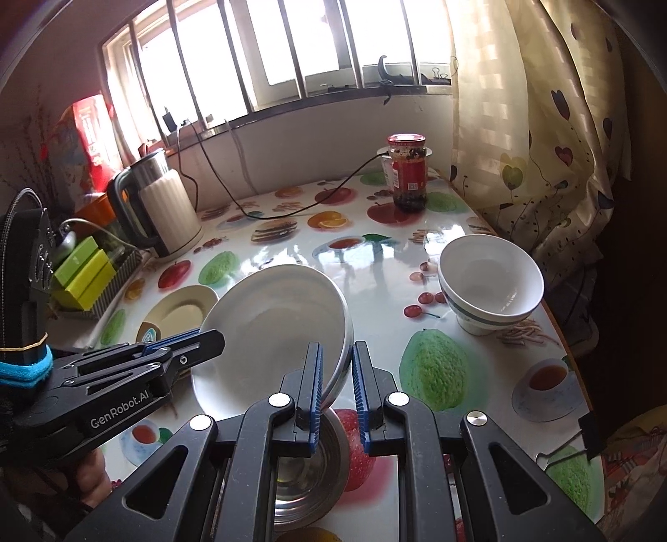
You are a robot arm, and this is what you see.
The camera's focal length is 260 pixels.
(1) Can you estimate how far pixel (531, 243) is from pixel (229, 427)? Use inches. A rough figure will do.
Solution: 23 inches
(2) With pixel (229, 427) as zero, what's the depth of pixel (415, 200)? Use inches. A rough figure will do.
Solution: 14 inches
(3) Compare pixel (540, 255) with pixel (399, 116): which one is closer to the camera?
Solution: Pixel (540, 255)
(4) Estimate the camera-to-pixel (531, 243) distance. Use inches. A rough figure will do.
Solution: 16 inches
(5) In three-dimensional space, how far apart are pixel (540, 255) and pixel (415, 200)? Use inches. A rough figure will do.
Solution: 12 inches
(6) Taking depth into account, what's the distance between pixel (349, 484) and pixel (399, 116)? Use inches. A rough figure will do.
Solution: 27 inches
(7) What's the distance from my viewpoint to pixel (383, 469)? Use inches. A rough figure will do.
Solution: 7 inches
